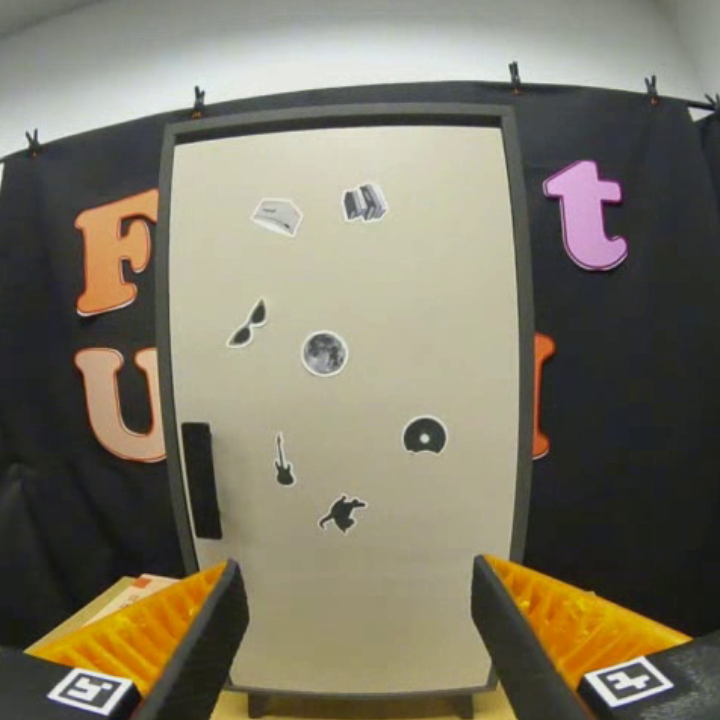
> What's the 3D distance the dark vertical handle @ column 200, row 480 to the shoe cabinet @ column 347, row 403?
about 16.5 cm
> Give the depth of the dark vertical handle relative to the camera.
about 44.7 cm
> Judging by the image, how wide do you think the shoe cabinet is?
about 36.3 cm
